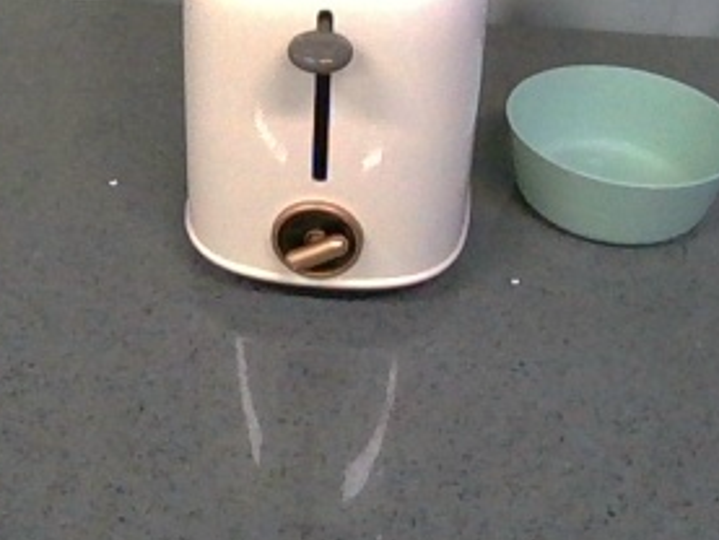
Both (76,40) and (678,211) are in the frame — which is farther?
(76,40)

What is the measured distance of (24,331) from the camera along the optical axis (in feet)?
1.490

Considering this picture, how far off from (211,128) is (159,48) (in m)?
0.282

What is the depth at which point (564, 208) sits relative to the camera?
517 mm

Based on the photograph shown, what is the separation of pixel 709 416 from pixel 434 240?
132 millimetres

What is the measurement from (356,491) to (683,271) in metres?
0.215

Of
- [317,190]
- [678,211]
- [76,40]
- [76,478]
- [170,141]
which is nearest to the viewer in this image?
[76,478]

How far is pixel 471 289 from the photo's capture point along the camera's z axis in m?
0.495

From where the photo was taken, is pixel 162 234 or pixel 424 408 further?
pixel 162 234

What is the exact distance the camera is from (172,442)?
0.408 m

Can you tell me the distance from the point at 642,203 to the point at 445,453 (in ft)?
0.546

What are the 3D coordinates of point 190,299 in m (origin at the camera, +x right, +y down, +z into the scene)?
(-0.078, 0.013, 0.476)

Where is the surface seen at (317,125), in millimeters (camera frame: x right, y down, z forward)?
(-17, -58, 409)

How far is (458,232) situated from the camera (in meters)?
0.475

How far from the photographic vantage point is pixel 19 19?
715mm

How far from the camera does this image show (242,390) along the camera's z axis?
0.433m

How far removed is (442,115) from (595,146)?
0.659ft

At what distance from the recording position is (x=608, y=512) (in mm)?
396

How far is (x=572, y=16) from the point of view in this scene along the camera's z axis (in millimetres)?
736

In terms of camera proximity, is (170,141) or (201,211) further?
(170,141)

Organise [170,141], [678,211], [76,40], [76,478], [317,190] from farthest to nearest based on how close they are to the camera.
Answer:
[76,40], [170,141], [678,211], [317,190], [76,478]

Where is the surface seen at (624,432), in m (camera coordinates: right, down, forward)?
(0.105, 0.063, 0.429)

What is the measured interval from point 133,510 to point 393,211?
0.514 feet
